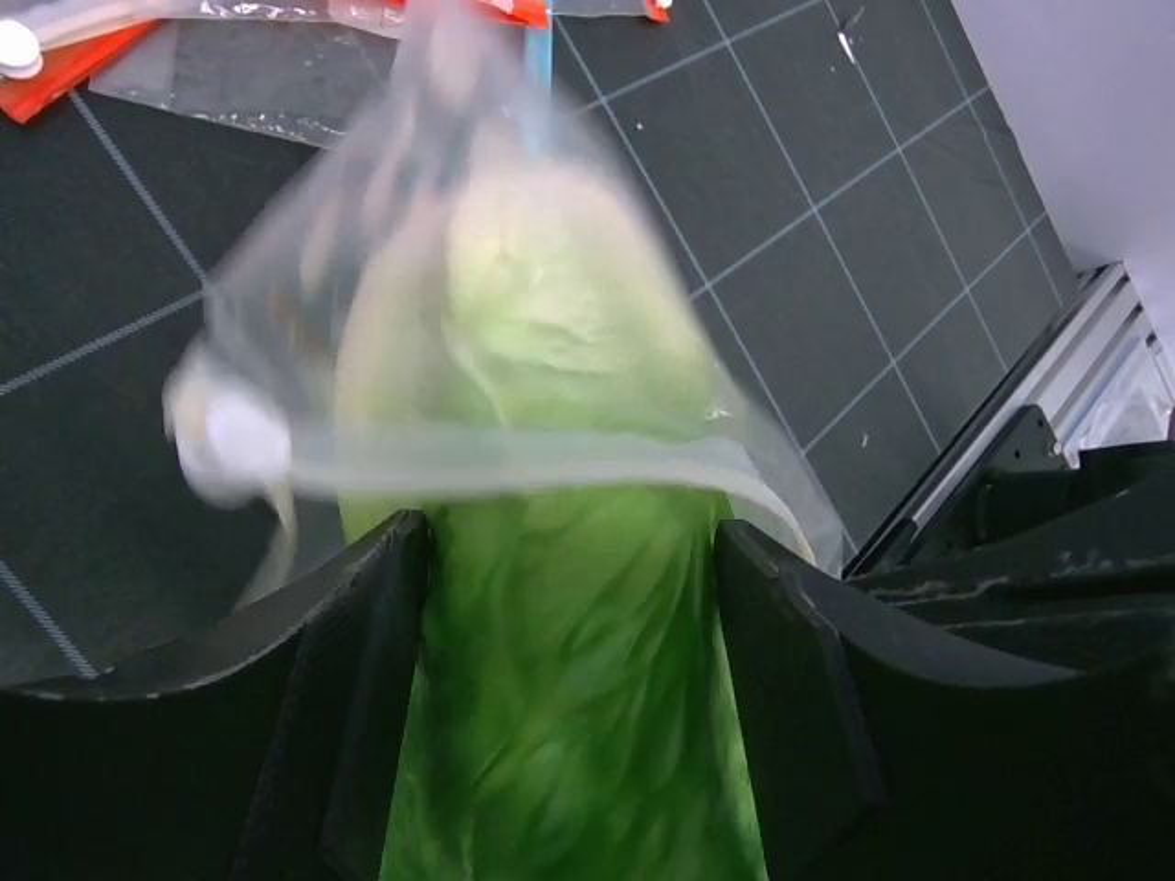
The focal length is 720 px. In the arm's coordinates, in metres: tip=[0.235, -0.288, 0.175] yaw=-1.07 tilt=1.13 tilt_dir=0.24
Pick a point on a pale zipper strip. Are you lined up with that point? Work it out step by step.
Pale zipper strip: at (496, 457)
Going straight down, the gripper lands at: (573, 532)
Offset right in the picture ≈ -0.019 m
Offset up in the picture ≈ 0.014 m
Picture right, in the arm's axes = (cos(yaw), sin(yaw)) = (cos(-1.07), sin(-1.07)) = (0.480, -0.877)
Picture up, in the arm's axes = (-sin(yaw), cos(yaw)) = (0.877, 0.480)
Move = offset right * picture right + offset up * picture up = -0.019 * (0.480, -0.877) + 0.014 * (0.877, 0.480) = (0.003, 0.023) m
Target = tip + move = (0.235, -0.288) + (0.003, 0.023) = (0.238, -0.265) m
Length of the move = sqrt(0.003^2 + 0.023^2) = 0.023 m
Lined up (within 0.02 m)? 0.023 >= 0.02, so no
